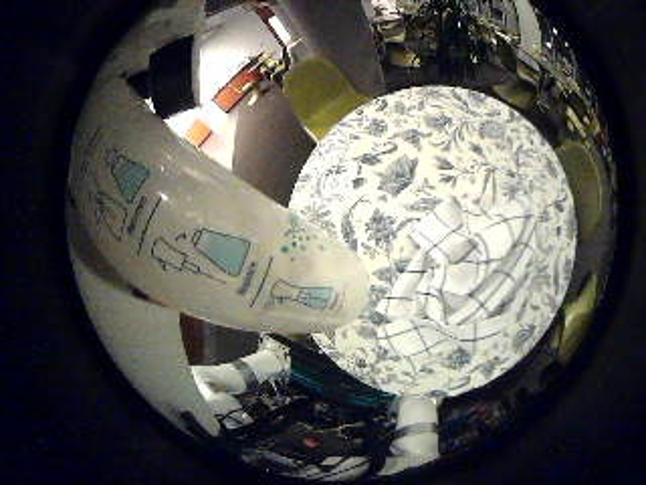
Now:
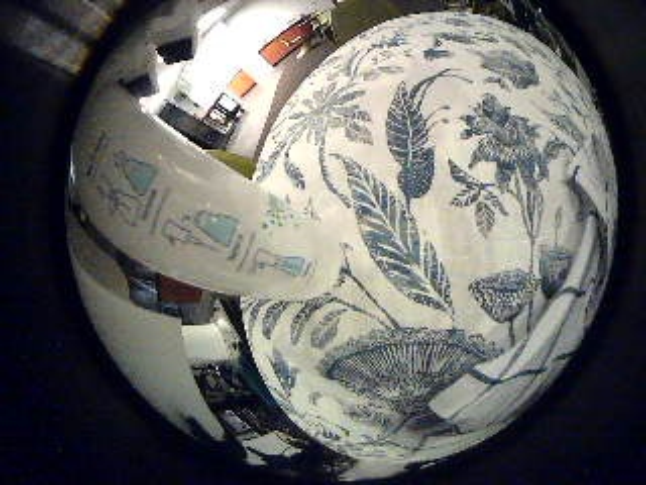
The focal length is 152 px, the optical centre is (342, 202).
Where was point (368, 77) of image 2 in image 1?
[330, 202]
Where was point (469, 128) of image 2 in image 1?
[367, 228]
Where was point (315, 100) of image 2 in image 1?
[308, 212]
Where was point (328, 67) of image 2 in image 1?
[306, 185]
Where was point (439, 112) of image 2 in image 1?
[357, 223]
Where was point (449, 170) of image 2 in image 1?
[361, 244]
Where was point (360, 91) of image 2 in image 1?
[328, 211]
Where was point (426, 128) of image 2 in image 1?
[354, 230]
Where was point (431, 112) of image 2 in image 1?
[355, 223]
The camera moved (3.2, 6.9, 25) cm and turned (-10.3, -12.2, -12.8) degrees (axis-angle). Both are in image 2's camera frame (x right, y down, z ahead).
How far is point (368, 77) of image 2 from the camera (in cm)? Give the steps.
Match in image 1: (330, 202)
Lens distortion: too large to triangulate
Estimated depth ≈ 13.8 cm
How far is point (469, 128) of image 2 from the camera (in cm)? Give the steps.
Match in image 1: (367, 228)
Lens distortion: too large to triangulate
Estimated depth ≈ 7.9 cm
